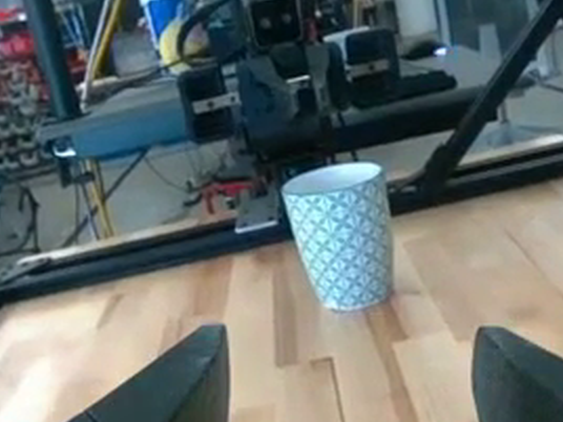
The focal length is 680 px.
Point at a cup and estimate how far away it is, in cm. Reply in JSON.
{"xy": [335, 196], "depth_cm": 49.5}
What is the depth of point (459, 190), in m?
0.66
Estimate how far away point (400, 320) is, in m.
0.49
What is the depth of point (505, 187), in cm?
66.2
